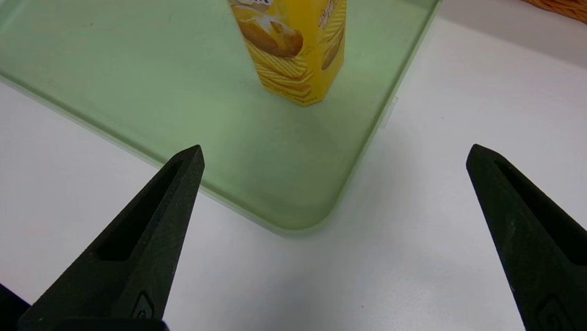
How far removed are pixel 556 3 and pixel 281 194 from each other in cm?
27.2

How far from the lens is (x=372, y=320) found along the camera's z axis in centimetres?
23.8

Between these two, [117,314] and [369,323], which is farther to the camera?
[369,323]

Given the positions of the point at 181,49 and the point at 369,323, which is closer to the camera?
the point at 369,323

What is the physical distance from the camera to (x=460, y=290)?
0.23 metres

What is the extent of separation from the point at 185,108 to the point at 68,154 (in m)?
0.11

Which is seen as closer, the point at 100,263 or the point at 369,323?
the point at 100,263

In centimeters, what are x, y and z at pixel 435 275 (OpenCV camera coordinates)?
(10.1, 7.8, 24.0)

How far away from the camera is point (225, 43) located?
31.3 centimetres

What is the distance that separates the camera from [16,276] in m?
0.28

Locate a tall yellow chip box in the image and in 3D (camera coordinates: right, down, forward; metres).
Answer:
(291, 46), at (-0.001, -0.071, 0.209)

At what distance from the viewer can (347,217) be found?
0.852ft

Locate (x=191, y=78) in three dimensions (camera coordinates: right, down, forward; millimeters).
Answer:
(-90, -77, 308)

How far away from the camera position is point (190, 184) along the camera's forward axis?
0.11 meters

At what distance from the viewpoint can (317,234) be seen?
0.849ft

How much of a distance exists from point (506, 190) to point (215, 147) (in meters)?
0.23

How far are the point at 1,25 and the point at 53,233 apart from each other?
8.90 inches

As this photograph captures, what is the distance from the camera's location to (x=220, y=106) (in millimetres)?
297
